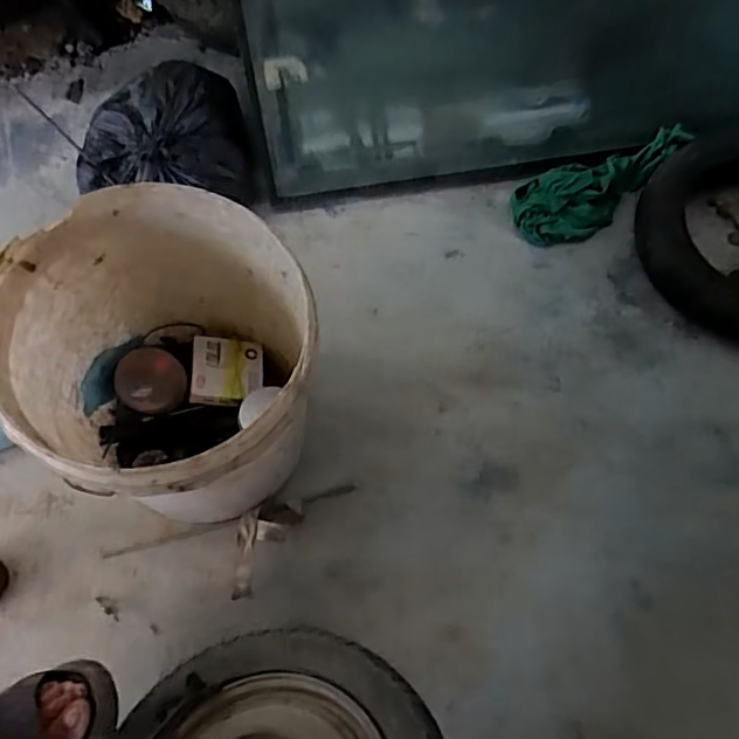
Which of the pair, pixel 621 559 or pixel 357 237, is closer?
pixel 621 559

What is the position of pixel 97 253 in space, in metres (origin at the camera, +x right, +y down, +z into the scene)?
(-0.301, -0.129, 0.729)

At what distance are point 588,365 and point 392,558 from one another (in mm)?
411

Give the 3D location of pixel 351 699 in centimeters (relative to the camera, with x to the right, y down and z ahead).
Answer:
(-2.0, 35.8, 71.4)

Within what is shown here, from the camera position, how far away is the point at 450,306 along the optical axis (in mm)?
1039

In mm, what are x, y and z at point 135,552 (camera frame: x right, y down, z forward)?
(-314, 245, 883)

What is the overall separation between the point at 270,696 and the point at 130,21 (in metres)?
1.17

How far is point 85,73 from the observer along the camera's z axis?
1.18m

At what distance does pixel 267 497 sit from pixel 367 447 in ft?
0.51

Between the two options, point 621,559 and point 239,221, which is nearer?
point 239,221

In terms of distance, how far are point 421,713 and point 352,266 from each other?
653mm

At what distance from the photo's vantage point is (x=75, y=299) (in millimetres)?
765

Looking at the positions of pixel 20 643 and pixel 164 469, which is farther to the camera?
pixel 20 643

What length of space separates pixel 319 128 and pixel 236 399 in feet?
5.38

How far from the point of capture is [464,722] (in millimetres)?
803

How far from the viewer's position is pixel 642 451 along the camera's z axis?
3.114 ft

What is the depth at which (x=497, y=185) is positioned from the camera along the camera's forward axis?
1127 millimetres

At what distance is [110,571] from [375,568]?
0.35m

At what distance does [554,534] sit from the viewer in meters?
0.91

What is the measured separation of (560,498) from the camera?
3.030 feet

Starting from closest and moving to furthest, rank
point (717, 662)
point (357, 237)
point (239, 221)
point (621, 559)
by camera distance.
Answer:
point (239, 221)
point (717, 662)
point (621, 559)
point (357, 237)

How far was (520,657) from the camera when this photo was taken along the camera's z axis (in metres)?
0.84

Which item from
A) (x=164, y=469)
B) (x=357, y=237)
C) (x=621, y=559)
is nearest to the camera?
(x=164, y=469)
